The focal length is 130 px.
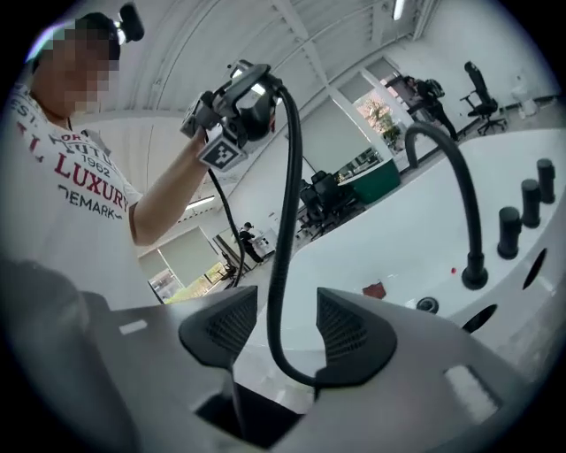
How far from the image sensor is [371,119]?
2292mm

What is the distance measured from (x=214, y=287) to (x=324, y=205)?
4.547 meters

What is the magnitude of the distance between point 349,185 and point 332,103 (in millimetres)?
2180

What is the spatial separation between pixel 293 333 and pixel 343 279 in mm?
557

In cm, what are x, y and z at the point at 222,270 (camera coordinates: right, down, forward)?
(-240.9, 175.3, 447.7)

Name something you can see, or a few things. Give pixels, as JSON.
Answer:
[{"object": "hose", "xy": [285, 221]}, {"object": "round fitting", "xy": [427, 304]}]

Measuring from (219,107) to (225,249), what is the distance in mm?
4913

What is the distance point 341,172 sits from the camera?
313.8 cm

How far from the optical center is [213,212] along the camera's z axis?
496.4 centimetres

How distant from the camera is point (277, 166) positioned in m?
3.580

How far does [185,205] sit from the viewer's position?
24.4 cm

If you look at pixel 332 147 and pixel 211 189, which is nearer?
pixel 332 147

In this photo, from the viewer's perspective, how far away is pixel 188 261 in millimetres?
3843

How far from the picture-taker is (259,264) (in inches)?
160.22

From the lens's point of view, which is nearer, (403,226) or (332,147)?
(403,226)

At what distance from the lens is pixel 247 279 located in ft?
12.011

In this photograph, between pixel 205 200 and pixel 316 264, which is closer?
pixel 316 264

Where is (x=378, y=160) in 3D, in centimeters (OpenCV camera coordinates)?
(221.8, -151.6, 268.0)
